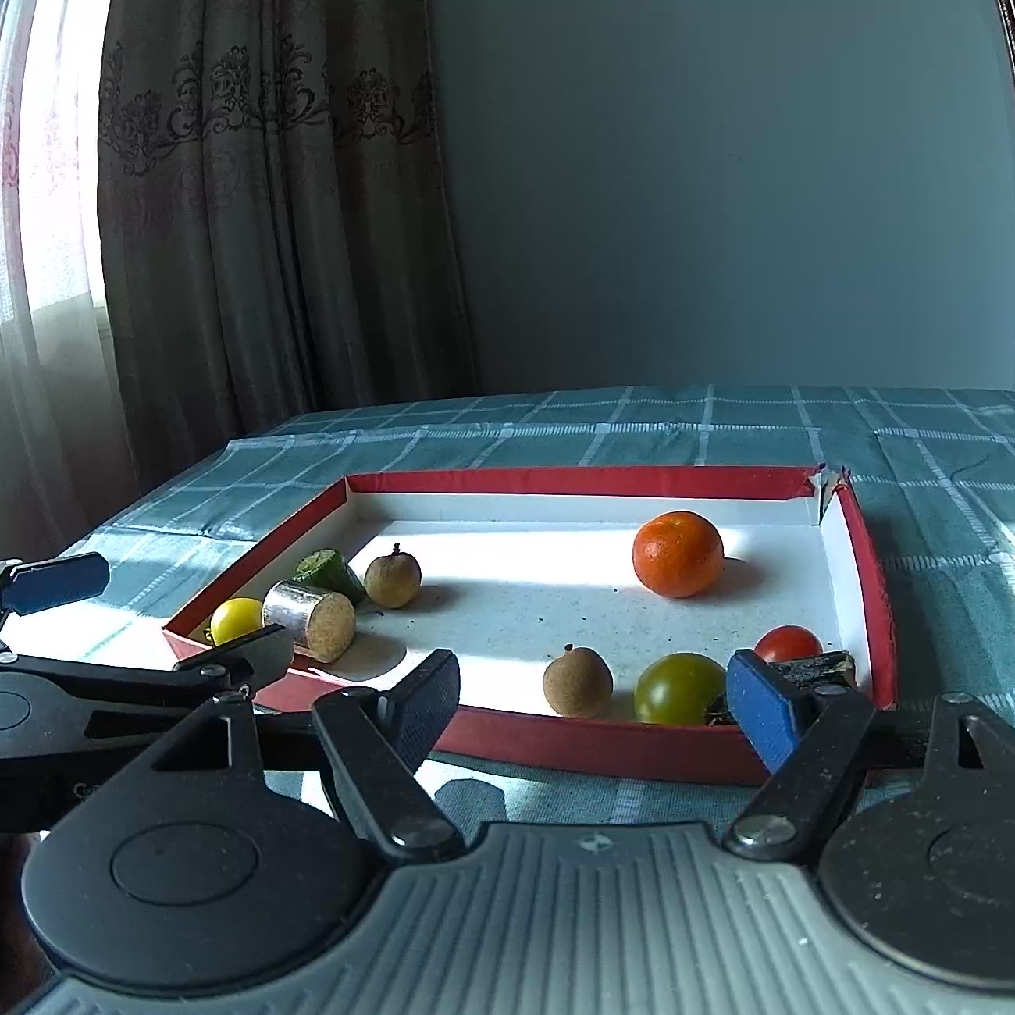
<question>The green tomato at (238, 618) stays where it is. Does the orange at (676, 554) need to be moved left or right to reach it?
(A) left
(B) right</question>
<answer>A</answer>
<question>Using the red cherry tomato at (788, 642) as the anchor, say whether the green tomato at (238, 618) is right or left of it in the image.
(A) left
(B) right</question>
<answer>A</answer>
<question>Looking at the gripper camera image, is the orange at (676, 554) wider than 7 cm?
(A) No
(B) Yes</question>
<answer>A</answer>
